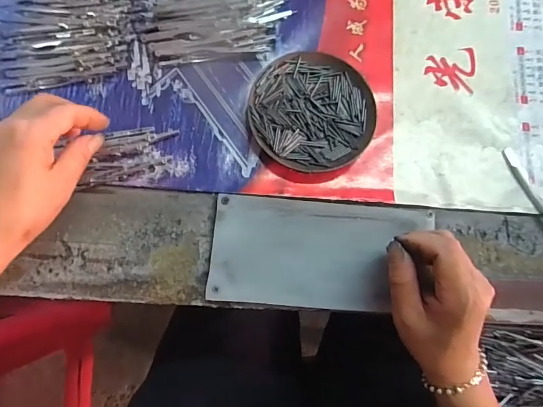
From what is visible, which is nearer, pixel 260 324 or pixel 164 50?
pixel 164 50

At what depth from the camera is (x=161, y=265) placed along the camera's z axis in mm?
368

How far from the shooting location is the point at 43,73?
0.39 meters

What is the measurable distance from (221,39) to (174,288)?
0.789 feet

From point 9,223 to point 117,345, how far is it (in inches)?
31.10

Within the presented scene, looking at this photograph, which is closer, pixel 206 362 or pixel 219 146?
pixel 219 146

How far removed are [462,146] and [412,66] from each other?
9.5 cm

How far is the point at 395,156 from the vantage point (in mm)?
402

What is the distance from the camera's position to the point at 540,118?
0.42 meters

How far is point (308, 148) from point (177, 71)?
5.92 inches

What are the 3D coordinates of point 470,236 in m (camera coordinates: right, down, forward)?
(0.183, 0.030, 0.392)

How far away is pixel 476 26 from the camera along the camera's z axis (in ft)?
1.44

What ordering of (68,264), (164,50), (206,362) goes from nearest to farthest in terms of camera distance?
1. (68,264)
2. (164,50)
3. (206,362)

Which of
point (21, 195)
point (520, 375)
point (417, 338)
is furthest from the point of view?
point (520, 375)

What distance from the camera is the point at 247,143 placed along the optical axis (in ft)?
1.30

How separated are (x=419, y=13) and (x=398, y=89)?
0.09 meters

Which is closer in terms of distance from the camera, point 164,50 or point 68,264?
point 68,264

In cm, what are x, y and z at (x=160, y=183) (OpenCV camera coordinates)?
(-10.2, -1.8, 38.0)

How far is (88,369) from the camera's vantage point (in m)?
0.86

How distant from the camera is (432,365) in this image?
329 mm

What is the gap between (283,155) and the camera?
38.0 centimetres

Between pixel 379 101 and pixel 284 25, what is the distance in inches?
4.81

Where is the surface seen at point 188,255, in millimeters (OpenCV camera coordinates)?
(-75, 46, 372)
